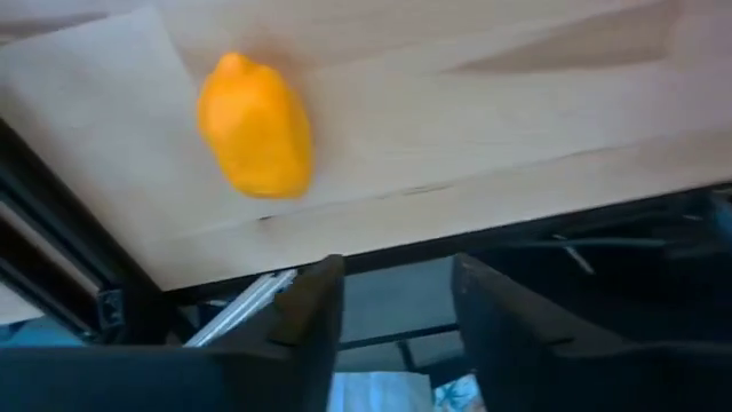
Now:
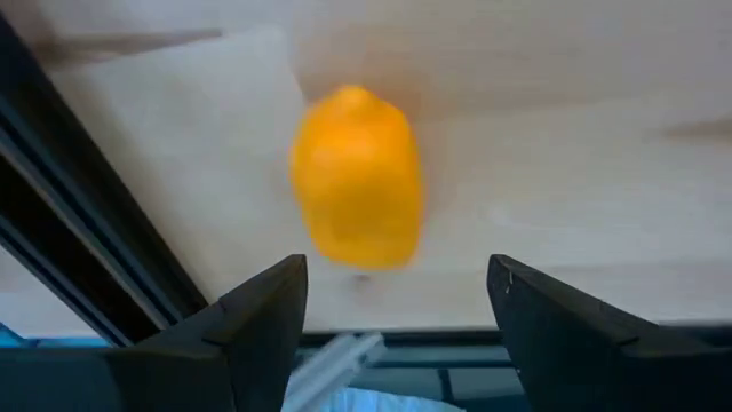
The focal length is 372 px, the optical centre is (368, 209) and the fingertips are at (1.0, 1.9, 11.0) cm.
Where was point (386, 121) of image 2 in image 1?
[260, 80]
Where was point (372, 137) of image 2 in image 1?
[252, 95]
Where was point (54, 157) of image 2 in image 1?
out of view
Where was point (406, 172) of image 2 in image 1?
[287, 119]
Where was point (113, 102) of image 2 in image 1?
[17, 82]
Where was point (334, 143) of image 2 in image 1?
[224, 102]
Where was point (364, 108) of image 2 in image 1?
[238, 71]
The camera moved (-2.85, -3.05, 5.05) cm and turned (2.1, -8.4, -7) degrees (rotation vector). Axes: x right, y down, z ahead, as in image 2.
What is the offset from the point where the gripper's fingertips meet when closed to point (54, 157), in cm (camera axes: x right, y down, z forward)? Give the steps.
Match in image 1: out of view, so can't triangulate
Depth by eye ≈ 16.9 cm
Right of the camera ≈ -14.5 cm
Down from the camera ≈ -2.4 cm
Offset = (right, down, depth) - fingertips = (-14.5, -2.4, 16.9) - (1.0, 1.9, 11.0) = (-15.5, -4.3, 5.9) cm
Is that point where the fingertips would close? no
